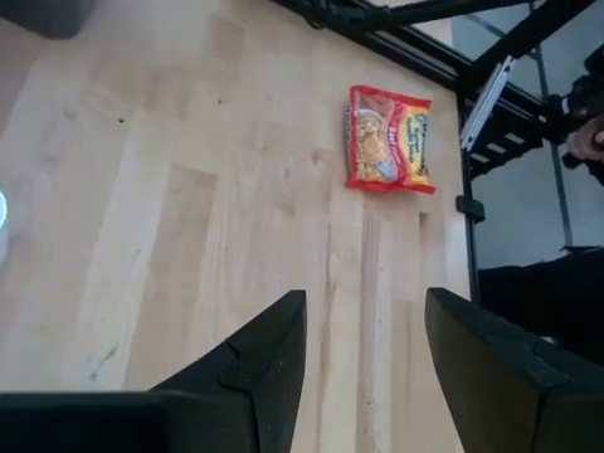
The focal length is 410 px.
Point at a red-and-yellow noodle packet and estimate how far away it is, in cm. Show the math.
Location: (388, 115)
Endpoints: (347, 139), (424, 139)
Span in the image = 424 − 347 = 77 px
Physical span ≈ 10.6 cm
Depth = focal length × physical span / span in the image = 410 × 10.6 / 77 = 56.4 cm
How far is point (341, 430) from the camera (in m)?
0.422
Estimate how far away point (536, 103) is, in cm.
78.9
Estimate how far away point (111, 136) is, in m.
0.399
